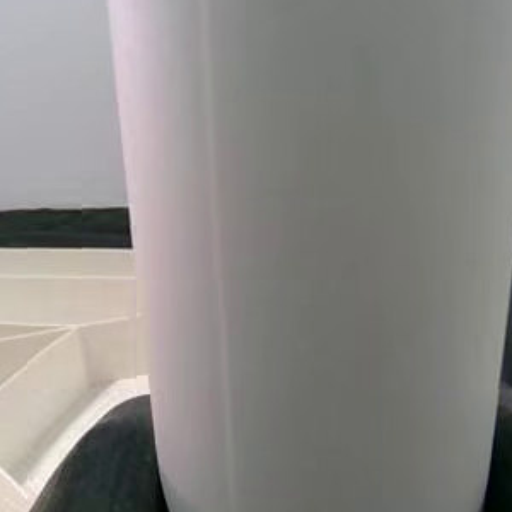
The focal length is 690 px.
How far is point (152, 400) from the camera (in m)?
0.07
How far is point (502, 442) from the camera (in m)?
0.07
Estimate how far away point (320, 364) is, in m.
0.06
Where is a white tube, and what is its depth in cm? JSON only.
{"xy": [323, 104], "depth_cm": 5.2}
